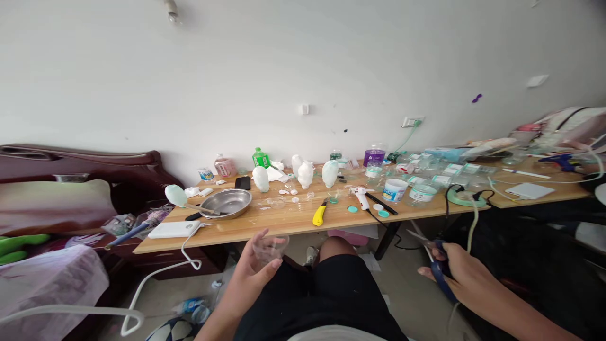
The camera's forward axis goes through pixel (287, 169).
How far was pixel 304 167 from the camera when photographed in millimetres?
634

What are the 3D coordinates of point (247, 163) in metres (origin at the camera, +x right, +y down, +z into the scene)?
(-0.258, -0.054, 0.969)

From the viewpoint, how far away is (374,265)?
948 mm

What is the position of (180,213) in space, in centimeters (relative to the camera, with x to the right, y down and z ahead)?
(-45.2, 24.5, 63.8)

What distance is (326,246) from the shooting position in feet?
2.038

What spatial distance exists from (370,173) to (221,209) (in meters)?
0.679

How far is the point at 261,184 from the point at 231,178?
305mm

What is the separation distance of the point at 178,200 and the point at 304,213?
20.08 inches

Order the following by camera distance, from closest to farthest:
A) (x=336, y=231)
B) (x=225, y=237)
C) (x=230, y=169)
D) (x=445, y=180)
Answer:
(x=225, y=237), (x=445, y=180), (x=230, y=169), (x=336, y=231)

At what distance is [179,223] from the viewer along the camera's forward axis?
0.532m

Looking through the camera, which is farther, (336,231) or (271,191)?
(336,231)

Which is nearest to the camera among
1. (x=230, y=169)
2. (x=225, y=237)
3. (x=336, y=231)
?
(x=225, y=237)

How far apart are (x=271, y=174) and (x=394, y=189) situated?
55.4cm

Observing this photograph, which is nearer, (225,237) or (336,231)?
(225,237)

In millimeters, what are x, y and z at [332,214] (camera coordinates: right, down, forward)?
(162, 209, 538)

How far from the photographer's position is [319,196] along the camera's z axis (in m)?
0.649

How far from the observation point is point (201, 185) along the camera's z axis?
83.2cm

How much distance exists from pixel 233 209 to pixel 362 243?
0.911 m

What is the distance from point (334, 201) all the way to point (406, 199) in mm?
272

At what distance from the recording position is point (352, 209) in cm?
55.2

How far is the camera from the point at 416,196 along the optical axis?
1.660ft

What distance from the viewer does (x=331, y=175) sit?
65.0cm
